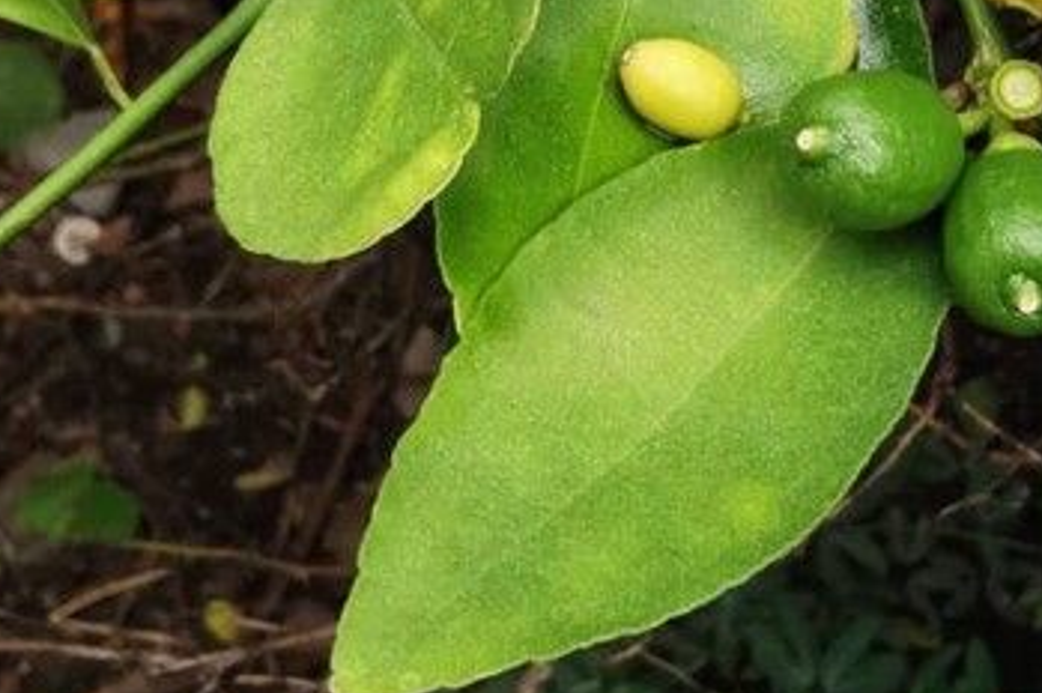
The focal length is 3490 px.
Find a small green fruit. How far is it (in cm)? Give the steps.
Position in the image: (1022, 240)
Endpoints: (1013, 135), (1028, 336)
Apparent size = sqrt((1028 - 1013)^2 + (336 - 135)^2) = 202 px
True size ≈ 2.2 cm
Depth = focal length * true size / apparent size = 3490 * 2.2 / 202 = 38.0 cm
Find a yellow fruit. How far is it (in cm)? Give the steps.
Position in the image: (682, 88)
Endpoints: (619, 58), (741, 115)
Apparent size = sqrt((741 - 619)^2 + (115 - 58)^2) = 135 px
True size ≈ 1.5 cm
Depth = focal length * true size / apparent size = 3490 * 1.5 / 135 = 38.8 cm
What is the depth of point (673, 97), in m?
0.385
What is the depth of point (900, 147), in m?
0.376
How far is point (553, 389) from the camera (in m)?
0.385
